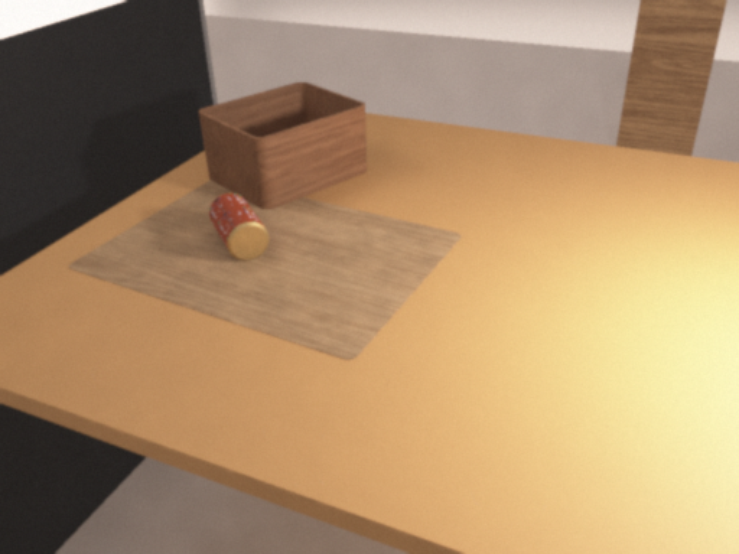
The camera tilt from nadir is 58°.
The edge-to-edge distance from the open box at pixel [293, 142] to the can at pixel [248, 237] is 2 inches.
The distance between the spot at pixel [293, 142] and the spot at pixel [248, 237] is 9 inches.
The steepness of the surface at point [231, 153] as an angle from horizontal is 90°.
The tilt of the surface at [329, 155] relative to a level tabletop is 90°.
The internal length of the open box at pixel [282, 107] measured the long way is 9 inches.
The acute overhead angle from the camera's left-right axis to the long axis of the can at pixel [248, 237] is 65°.
